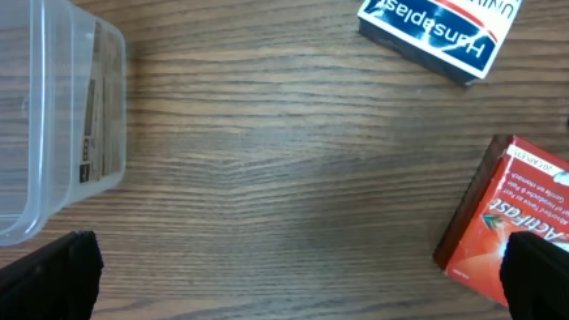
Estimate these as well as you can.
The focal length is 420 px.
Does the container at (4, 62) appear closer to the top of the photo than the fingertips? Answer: Yes
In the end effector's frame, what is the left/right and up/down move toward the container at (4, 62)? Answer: 0.209 metres left, 0.029 metres down
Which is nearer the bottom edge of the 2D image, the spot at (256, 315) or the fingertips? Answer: The spot at (256, 315)
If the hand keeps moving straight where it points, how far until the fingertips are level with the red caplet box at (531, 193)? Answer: Around 0.117 metres
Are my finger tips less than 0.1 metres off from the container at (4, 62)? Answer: No
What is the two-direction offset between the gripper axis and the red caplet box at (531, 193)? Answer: 0.129 metres right, 0.071 metres down
